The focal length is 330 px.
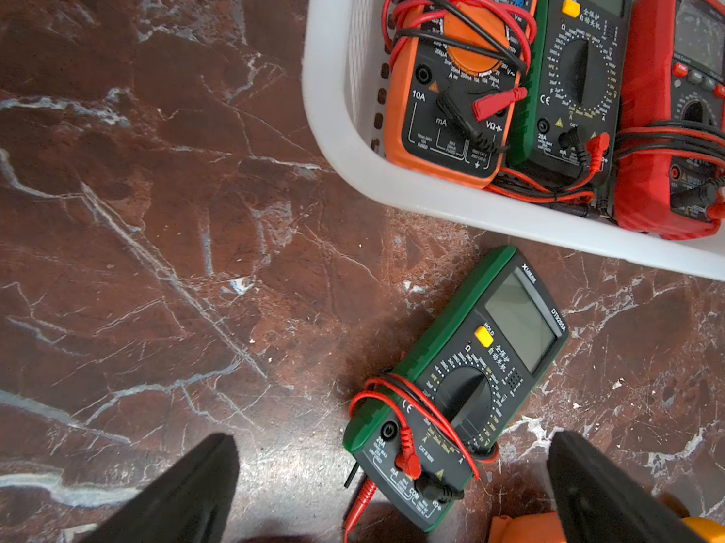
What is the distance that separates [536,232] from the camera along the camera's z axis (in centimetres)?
13.1

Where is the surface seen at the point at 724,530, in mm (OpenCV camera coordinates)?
(342, 229, 281)

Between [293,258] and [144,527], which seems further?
[293,258]

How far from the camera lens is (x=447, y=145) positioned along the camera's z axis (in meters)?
0.186

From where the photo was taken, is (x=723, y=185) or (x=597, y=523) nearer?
(x=597, y=523)

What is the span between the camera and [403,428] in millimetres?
183

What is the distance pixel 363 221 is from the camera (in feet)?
0.725

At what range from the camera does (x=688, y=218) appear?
0.211 metres

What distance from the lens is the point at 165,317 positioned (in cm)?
19.7

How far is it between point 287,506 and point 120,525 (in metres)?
0.177

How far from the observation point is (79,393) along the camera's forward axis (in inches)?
7.45

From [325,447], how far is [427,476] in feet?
0.228

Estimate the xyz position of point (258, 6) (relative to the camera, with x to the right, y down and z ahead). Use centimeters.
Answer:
(-6.2, -15.0, 20.1)

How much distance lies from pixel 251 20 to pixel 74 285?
17.1cm

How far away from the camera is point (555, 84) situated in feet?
0.683

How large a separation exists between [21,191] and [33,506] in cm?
15.2

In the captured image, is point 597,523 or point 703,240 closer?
point 597,523
